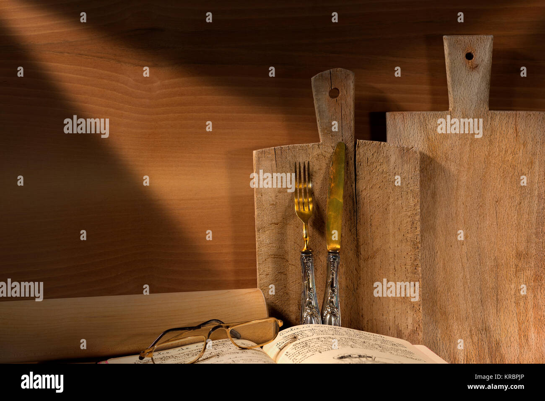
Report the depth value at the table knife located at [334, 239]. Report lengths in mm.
578 mm
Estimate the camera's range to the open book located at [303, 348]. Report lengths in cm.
48 cm
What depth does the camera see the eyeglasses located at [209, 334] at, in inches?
20 in
